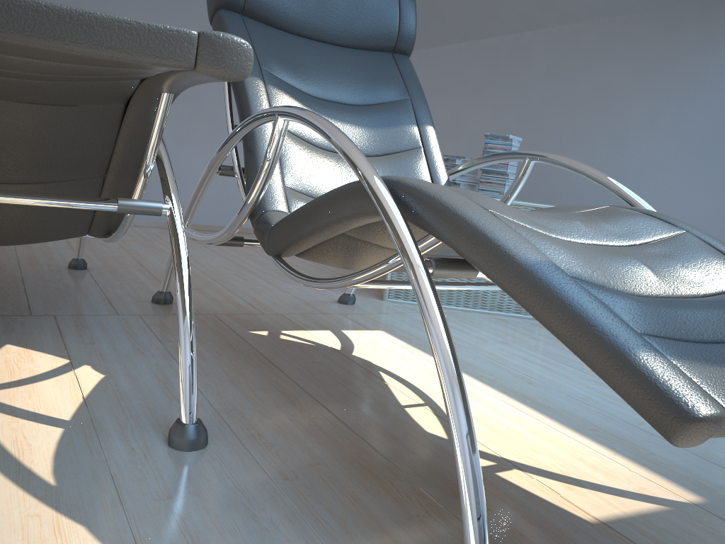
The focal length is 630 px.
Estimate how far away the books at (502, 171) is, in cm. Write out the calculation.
Opposite edges: (504, 134), (496, 199)
True size ≈ 30.7 cm
Size in pixels = √((504 − 496)² + (199 − 134)²) = 65 px
Depth = focal length × true size ÷ size in pixels = 630 × 30.7 ÷ 65 = 297.6 cm
